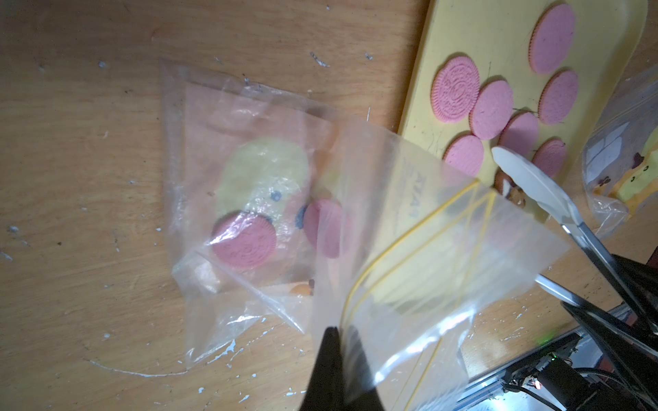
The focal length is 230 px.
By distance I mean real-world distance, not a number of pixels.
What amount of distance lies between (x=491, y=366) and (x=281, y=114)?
54.9cm

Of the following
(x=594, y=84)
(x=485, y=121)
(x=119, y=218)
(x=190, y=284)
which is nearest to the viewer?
(x=119, y=218)

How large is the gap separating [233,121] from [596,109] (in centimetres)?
35.9

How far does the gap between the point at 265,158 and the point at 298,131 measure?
2.8 cm

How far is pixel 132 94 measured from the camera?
11.8cm

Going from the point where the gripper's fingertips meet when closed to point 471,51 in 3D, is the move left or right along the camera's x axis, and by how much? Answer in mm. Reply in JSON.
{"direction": "right", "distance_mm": 102}

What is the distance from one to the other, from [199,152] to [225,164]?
0.58 inches

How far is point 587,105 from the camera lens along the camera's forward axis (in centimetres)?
24.1

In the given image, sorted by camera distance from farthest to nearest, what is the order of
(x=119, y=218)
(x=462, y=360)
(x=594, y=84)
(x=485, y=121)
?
(x=462, y=360) → (x=594, y=84) → (x=485, y=121) → (x=119, y=218)

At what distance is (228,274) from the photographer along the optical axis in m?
0.17

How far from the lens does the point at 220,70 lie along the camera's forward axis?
4.98 inches

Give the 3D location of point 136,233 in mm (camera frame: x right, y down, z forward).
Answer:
(-123, 15, 143)

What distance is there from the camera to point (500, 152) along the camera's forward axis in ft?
0.69

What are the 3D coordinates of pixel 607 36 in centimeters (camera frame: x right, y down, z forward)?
(25.2, -15.0, 21.4)

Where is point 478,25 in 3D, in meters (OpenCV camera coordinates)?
(0.103, -0.123, 0.166)

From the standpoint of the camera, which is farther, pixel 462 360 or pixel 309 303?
pixel 462 360

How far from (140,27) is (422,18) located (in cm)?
16.1

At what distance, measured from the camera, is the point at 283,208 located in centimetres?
17.0

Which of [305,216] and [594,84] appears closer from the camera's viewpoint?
[305,216]

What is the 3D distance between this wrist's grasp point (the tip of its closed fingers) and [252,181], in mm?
105

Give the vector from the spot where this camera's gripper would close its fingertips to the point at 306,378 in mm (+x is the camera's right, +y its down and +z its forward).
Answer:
(-33, 128, 162)

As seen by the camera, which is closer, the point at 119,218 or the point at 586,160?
the point at 119,218

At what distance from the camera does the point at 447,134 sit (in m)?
0.19

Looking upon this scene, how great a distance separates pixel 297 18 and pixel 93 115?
116mm

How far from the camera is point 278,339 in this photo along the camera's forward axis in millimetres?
219

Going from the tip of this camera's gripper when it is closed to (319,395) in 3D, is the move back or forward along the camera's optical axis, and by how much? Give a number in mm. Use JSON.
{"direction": "back", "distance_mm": 32}

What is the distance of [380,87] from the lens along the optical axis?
16.0cm
